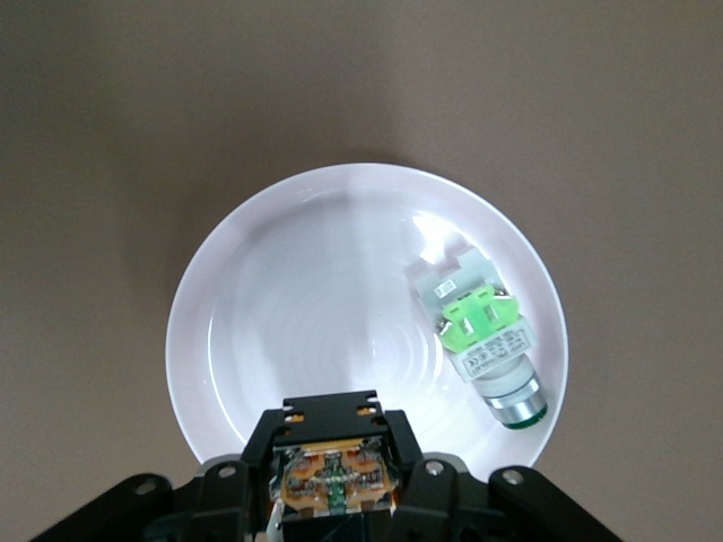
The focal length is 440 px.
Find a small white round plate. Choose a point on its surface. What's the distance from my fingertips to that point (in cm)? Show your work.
Where the fingertips would meet: at (335, 431), depth ≈ 16.4 cm
Small white round plate: at (295, 304), depth ≈ 21.3 cm
Ahead = object depth - fingertip depth = 21.3 - 16.4 = 4.9 cm
Right of the fingertips ≈ -2.3 cm
Down from the fingertips ≈ -4.4 cm
Straight-line distance = sqrt(ahead^2 + right^2 + down^2) = sqrt(4.9^2 + (-2.3)^2 + (-4.4)^2) = 7.0 cm
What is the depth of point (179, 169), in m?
0.20
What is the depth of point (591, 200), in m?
0.21
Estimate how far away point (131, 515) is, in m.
0.10
